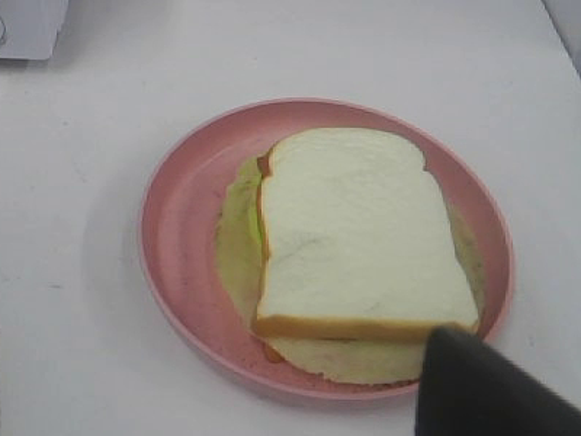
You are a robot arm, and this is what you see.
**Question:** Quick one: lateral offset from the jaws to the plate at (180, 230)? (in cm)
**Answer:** Left by 1.1 centimetres

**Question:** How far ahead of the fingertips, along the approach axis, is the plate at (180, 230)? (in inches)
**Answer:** ~11.5 inches

